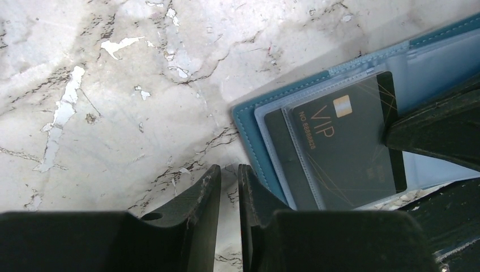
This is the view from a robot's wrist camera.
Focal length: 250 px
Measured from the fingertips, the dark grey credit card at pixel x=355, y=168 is 77 millimeters away.
